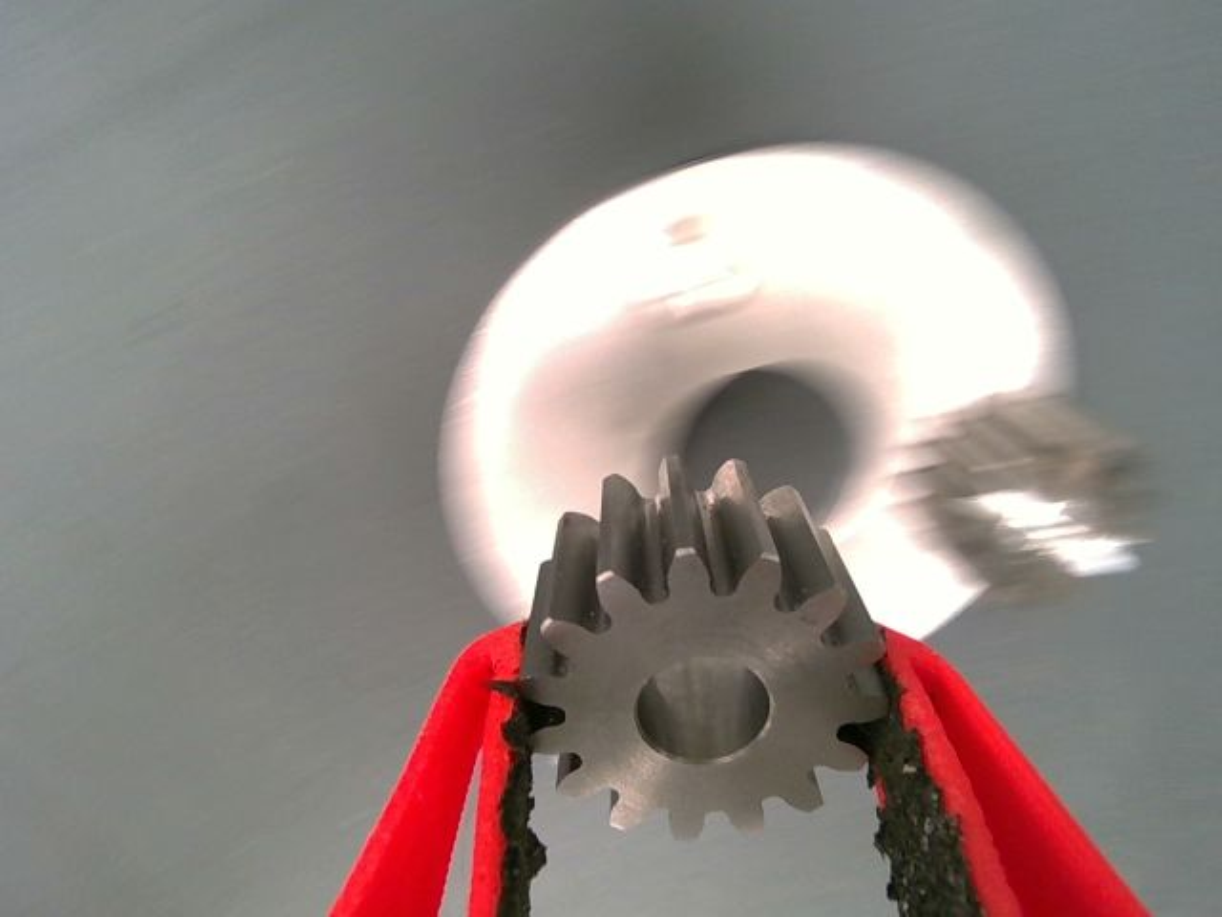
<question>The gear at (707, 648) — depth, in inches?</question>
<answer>3.2 in</answer>
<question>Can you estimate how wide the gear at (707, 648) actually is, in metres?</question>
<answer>0.039 m</answer>
